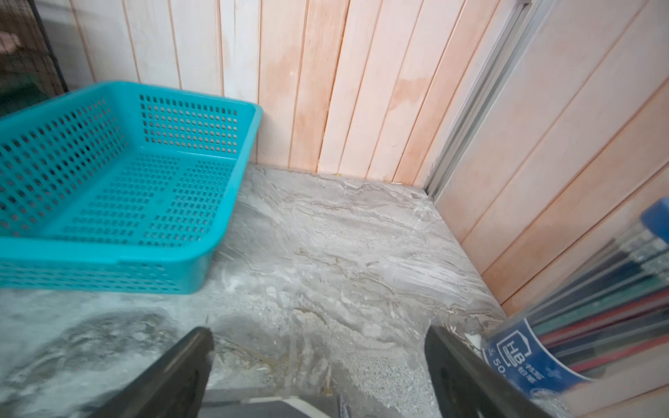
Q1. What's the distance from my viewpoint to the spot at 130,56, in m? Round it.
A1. 0.40 meters

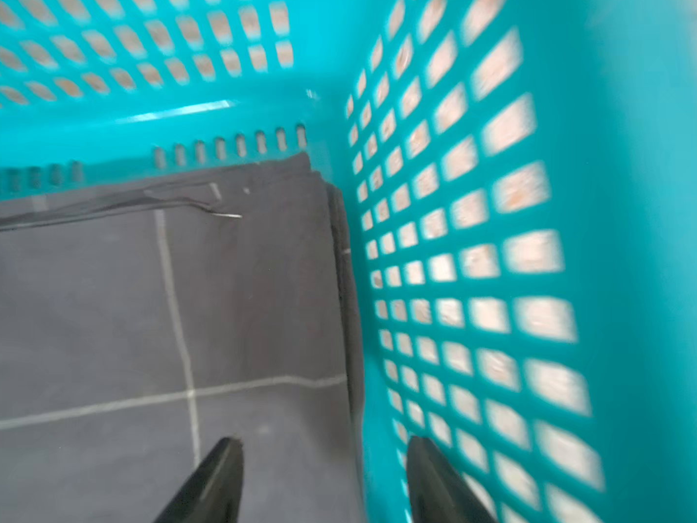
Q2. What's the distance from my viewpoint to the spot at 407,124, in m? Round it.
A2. 0.10 meters

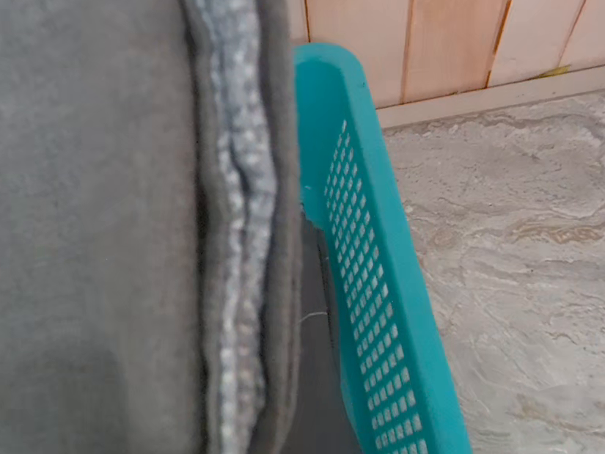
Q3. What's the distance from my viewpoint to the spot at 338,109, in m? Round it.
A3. 0.33 meters

